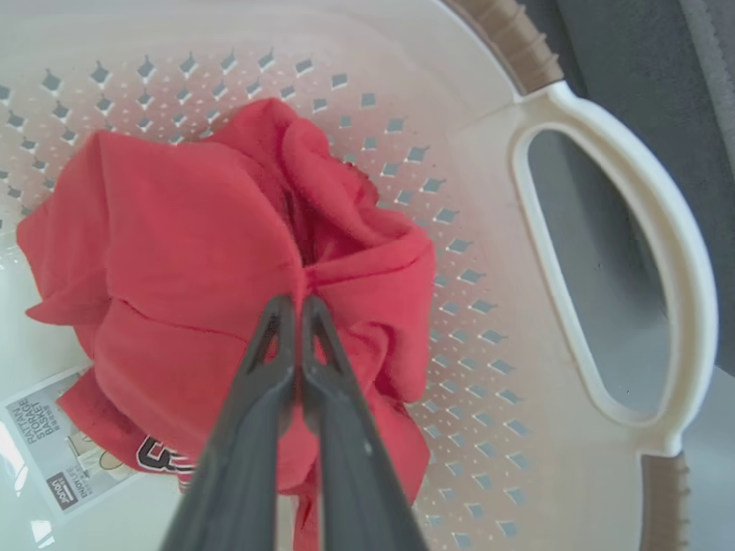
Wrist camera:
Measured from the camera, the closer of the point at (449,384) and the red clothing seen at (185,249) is the red clothing seen at (185,249).
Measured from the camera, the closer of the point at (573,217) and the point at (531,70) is the point at (531,70).
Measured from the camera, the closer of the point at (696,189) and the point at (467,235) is the point at (467,235).
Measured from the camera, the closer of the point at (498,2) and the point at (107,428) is the point at (498,2).
